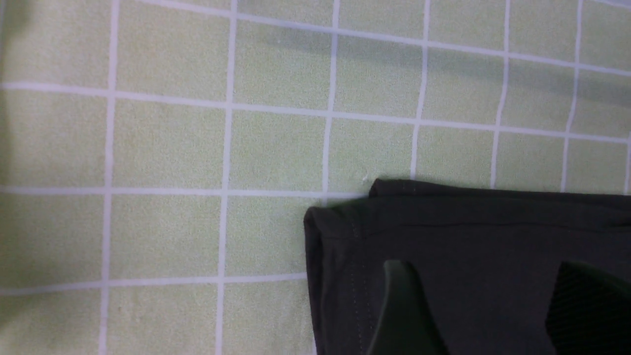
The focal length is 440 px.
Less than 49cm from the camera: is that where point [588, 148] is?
yes
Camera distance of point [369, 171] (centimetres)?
21.5
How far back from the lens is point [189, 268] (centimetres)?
19.2
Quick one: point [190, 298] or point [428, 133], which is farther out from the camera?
point [428, 133]
